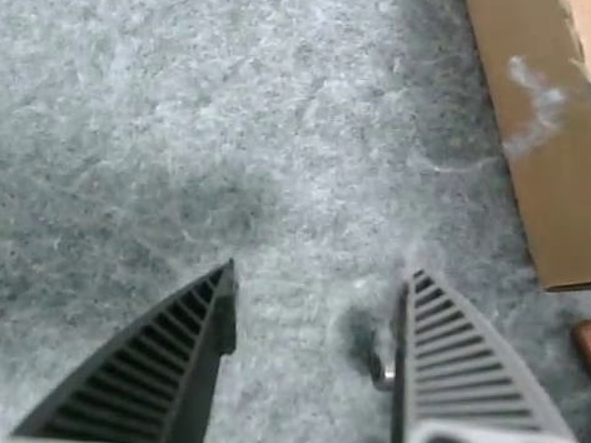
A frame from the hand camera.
(1) I'd like the distance from the camera to the spot at (x=508, y=295). In cm, please. Number only.
Solution: 17.5
(2) the spot at (x=581, y=359) further from lens than the spot at (x=123, y=368)
Return a boolean.
Solution: True
(3) how far between the spot at (x=123, y=368) and the spot at (x=508, y=295)
In cm, please. Number only.
Solution: 12.3
(4) Distance between the spot at (x=319, y=6) and the spot at (x=341, y=389) please
In cm, please. Number only.
Solution: 12.2
(5) what depth is the spot at (x=319, y=6) at
In cm, please. Number only.
Solution: 18.6
(6) Can you tell how far the spot at (x=43, y=208) is from the camera? In cm, please. Number only.
Solution: 16.3
